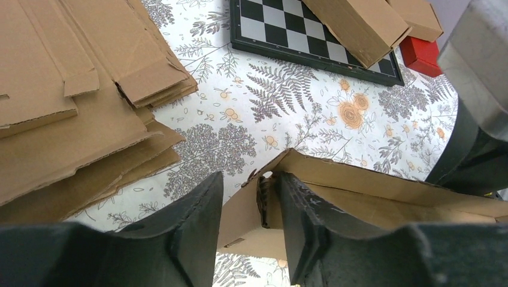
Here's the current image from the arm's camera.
As a diptych made by cutting this image in two, which panel shows the part of the plain brown cardboard paper box @ (389, 200), right or left?
right
Would you be wrong to say the plain brown cardboard paper box @ (389, 200) is in neither the centre nor the right of the picture?
yes
Suppose you stand behind the camera facing the same way. Which shoulder, right or left, is the carton @ (48, 73) farther from?
right
